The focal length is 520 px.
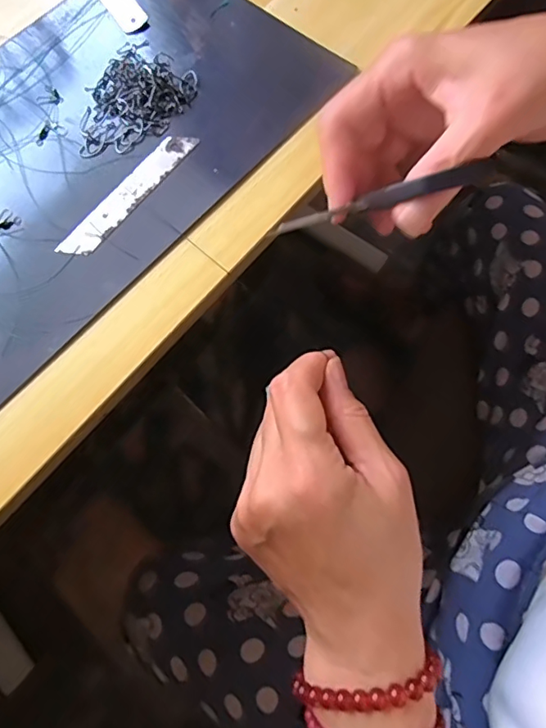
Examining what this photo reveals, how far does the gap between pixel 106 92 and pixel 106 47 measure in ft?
0.136

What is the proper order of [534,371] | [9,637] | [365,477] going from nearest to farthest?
[365,477], [534,371], [9,637]

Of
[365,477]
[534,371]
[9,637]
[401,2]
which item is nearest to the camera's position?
[365,477]

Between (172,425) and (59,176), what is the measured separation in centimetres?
83.0

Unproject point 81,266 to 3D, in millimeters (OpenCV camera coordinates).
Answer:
(-106, -55, 276)

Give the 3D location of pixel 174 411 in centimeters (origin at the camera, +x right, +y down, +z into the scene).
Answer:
(-20.2, 8.5, 108.8)

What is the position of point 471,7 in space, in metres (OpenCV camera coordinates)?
(0.132, -0.237, 0.311)

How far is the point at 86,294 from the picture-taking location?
10.70 inches

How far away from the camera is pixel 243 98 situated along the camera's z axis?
301 millimetres

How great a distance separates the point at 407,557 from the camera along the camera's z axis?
0.256 m

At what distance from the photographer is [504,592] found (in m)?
0.421

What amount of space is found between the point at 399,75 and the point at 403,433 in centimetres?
95.3

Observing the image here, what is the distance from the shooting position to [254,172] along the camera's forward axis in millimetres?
288

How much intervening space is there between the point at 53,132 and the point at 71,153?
0.070 feet

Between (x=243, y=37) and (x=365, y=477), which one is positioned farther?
(x=243, y=37)

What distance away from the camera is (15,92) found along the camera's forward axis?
305 mm

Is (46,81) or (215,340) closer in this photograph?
(46,81)

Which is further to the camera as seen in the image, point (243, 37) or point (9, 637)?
point (9, 637)

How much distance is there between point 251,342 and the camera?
42.53 inches

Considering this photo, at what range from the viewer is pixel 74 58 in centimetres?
30.9

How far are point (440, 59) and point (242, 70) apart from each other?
0.464 feet

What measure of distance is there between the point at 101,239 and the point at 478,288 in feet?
1.543

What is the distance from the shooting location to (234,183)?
28.8cm
